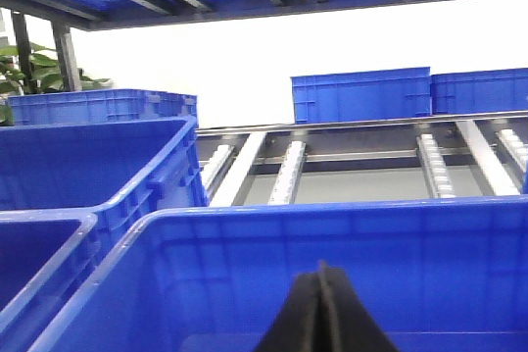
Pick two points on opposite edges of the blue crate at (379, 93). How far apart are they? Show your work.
Actual size ≈ 42.0 cm
Opposite edges: (294, 101), (429, 91)
Size in the image = sqrt((429 - 294)^2 + (101 - 91)^2) = 135 px
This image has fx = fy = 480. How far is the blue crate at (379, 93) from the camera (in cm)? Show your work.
Depth = focal length * actual size / size in the image = 480 * 42.0 / 135 = 149.3 cm
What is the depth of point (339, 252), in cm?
49.5
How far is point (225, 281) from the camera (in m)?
0.52
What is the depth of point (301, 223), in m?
0.48
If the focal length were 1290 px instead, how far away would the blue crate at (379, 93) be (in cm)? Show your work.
Depth = focal length * actual size / size in the image = 1290 * 42.0 / 135 = 401.3 cm
